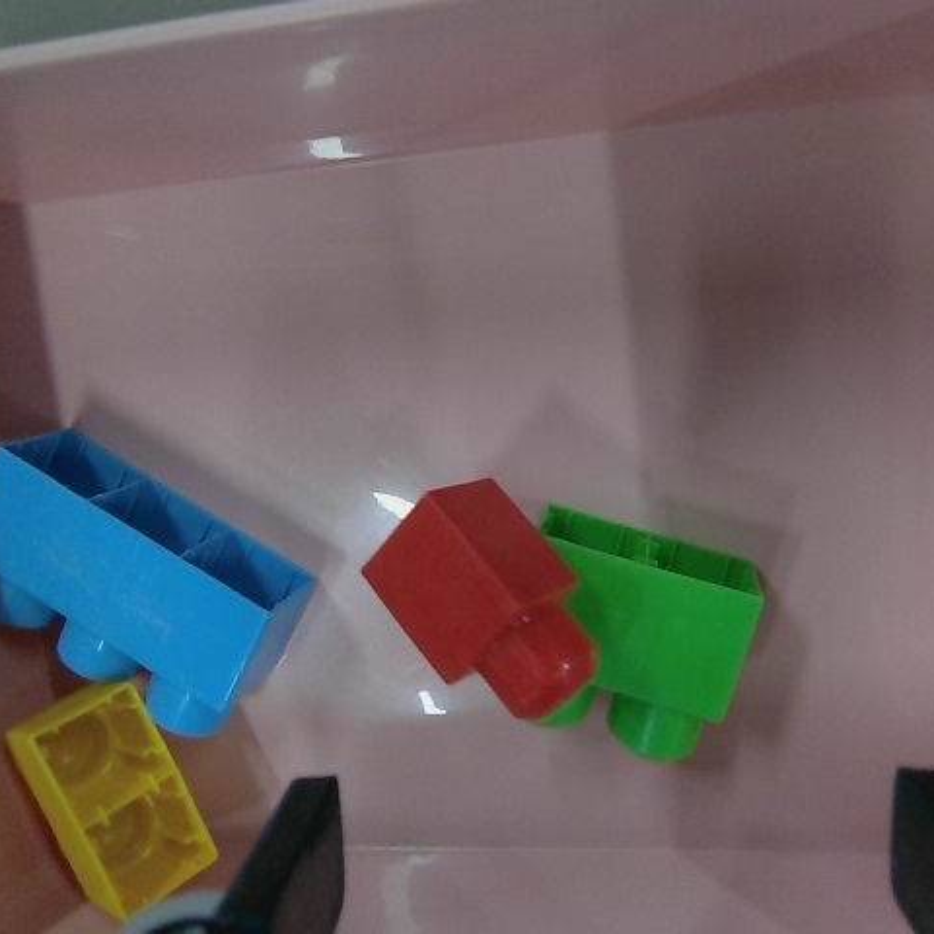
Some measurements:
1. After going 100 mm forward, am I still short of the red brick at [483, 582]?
No
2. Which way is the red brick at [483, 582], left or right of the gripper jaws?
left
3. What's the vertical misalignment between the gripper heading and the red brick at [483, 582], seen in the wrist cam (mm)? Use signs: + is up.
27
